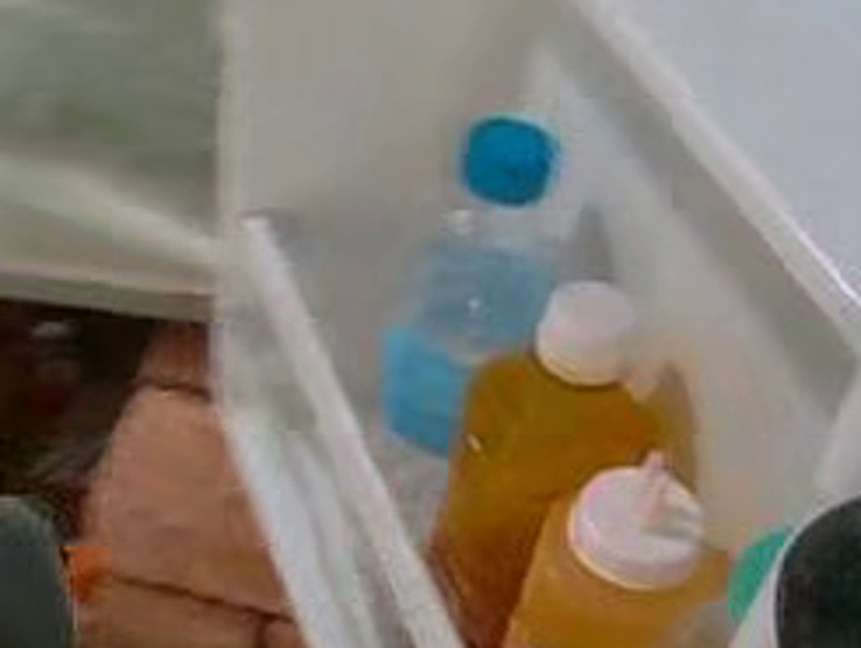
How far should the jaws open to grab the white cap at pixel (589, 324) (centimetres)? About 2.9 cm
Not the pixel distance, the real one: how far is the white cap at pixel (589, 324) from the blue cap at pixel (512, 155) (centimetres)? About 5.7 cm
